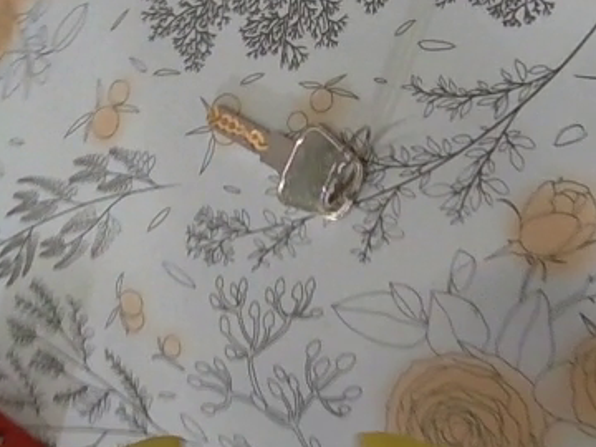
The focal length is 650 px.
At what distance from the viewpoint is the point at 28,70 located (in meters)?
0.225

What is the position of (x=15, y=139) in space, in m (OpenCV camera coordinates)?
(-0.103, -0.030, 0.229)

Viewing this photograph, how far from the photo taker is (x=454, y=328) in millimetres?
164

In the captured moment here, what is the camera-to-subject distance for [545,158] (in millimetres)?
154

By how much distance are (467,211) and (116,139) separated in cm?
11.4

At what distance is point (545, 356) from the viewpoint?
0.155 metres

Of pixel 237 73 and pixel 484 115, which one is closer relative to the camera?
pixel 484 115

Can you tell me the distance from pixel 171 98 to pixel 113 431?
112 mm

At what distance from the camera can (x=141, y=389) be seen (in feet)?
0.682

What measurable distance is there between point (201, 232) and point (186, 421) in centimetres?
5.9

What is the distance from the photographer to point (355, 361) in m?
0.176

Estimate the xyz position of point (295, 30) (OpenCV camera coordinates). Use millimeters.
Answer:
(-1, -54, 180)

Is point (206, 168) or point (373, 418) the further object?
point (206, 168)

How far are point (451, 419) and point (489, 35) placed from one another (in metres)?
0.096

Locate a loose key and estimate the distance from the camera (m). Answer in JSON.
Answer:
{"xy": [292, 161], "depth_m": 0.179}

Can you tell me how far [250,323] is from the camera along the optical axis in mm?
189

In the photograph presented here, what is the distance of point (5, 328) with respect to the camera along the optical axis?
0.235m
